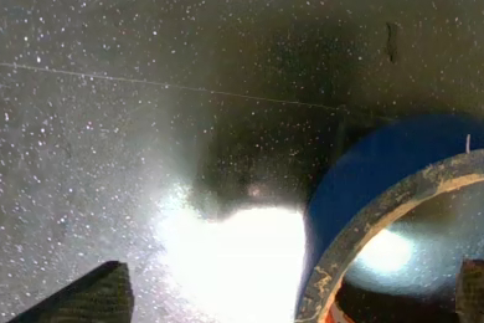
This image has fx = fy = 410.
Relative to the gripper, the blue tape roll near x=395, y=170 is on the right.
